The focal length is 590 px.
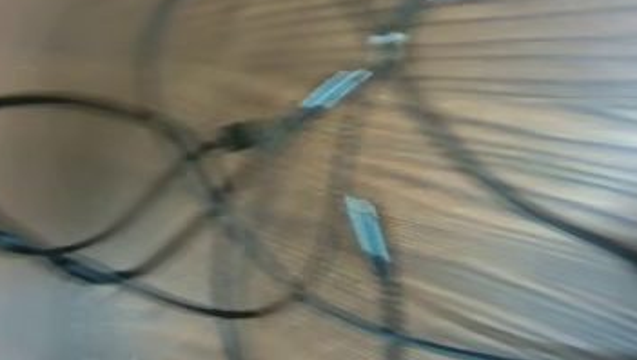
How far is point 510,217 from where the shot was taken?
0.794 ft

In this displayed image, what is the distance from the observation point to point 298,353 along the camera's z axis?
1.051 feet

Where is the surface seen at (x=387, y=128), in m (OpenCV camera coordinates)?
(0.032, -0.024, 0.277)

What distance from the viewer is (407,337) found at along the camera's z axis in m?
0.277

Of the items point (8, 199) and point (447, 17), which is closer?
point (447, 17)

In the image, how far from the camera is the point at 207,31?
352mm

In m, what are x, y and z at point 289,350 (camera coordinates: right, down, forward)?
(-0.016, 0.094, 0.325)

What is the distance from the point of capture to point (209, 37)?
0.351 meters

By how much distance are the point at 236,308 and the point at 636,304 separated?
8.47 inches

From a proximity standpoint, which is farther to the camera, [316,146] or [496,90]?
[316,146]

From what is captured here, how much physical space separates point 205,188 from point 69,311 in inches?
8.30

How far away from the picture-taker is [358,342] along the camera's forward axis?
0.295 metres

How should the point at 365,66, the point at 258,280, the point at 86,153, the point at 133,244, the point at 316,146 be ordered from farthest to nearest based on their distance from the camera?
the point at 86,153, the point at 133,244, the point at 258,280, the point at 316,146, the point at 365,66

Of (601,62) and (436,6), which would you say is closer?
(601,62)

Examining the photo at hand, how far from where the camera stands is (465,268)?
0.256 m

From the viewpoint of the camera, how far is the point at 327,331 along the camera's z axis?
307 mm

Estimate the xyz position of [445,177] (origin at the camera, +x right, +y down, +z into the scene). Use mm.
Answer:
(55, -1, 260)

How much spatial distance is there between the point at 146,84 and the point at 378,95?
0.615 ft

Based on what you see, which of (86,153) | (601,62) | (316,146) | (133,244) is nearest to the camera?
(601,62)

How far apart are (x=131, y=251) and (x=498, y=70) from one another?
0.287m

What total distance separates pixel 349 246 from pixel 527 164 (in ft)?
0.318

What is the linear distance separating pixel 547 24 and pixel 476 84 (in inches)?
1.39

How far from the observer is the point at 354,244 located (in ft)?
0.961
